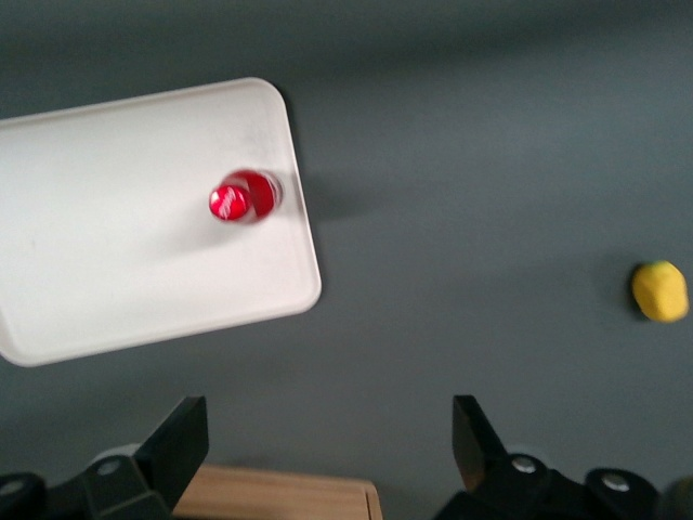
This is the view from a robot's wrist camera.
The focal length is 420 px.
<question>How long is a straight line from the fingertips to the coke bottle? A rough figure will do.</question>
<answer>It's 192mm.</answer>
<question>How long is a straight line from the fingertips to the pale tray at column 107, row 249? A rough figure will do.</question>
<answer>It's 418mm.</answer>
